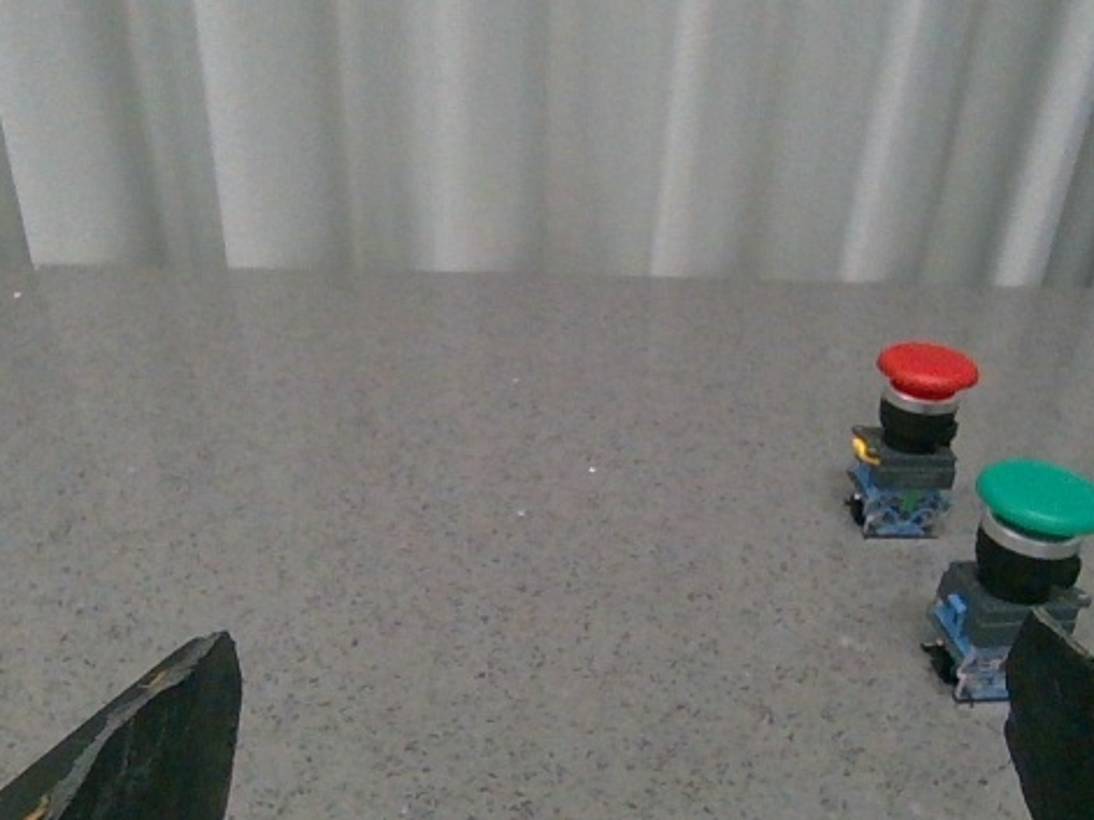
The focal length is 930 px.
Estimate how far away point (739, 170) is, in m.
0.658
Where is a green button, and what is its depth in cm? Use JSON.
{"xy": [1037, 498], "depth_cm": 28.0}
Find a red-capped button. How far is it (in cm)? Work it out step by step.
Location: (923, 370)
Opposite edges: (883, 371), (976, 371)
Size in the image = 976 − 883 = 93 px
True size ≈ 3.4 cm
Depth = focal length × true size ÷ size in the image = 930 × 3.4 ÷ 93 = 34.0 cm
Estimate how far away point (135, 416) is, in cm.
48.3
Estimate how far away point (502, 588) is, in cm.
35.6
